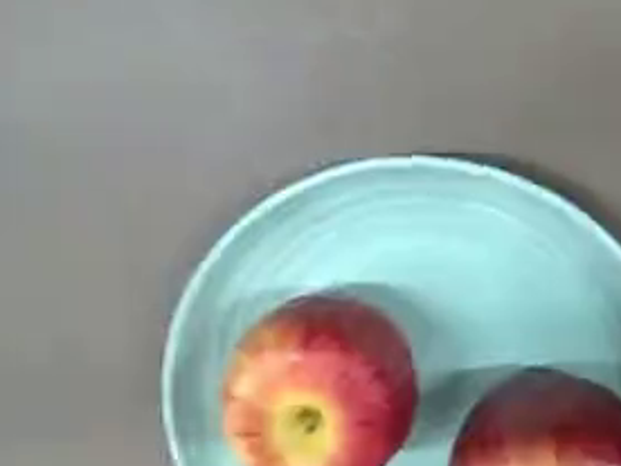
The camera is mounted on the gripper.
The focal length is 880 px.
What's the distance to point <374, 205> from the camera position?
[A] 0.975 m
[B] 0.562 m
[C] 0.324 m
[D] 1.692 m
C
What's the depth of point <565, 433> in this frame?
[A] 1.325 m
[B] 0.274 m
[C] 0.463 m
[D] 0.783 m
B
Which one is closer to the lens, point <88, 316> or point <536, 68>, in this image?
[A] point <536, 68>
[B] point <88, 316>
A
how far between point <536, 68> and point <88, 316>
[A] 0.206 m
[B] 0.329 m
A
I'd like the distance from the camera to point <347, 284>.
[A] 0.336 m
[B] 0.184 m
A
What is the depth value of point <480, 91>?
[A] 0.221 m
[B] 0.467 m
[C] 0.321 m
C
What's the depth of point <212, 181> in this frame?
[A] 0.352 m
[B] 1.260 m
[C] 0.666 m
A
